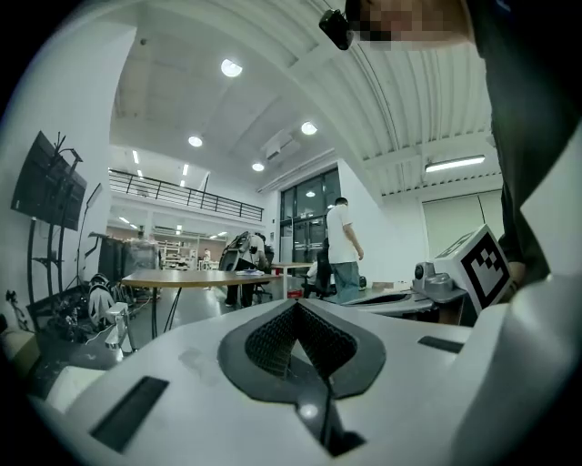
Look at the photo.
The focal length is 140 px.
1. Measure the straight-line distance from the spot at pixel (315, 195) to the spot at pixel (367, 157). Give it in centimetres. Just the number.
350.9
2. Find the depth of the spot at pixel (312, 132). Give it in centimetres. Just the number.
387.6
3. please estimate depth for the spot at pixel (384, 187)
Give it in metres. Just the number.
2.912
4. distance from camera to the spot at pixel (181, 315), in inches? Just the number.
59.3
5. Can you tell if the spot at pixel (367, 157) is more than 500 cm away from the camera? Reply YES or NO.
NO
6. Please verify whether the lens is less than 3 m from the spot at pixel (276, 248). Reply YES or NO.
NO
